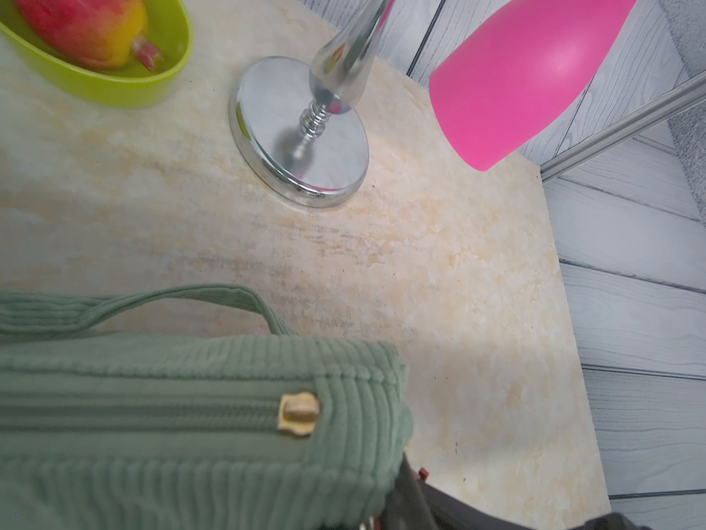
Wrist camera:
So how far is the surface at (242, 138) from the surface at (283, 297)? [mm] Around 136 millimeters.
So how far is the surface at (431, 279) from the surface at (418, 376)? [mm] Around 116 millimeters.
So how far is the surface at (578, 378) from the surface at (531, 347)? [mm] Around 147 millimeters.
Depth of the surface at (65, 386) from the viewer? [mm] Around 72 millimeters.
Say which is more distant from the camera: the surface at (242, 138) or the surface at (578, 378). The surface at (578, 378).
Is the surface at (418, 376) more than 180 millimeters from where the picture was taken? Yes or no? Yes.
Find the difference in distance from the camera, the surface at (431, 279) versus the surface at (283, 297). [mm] Around 115 millimeters.
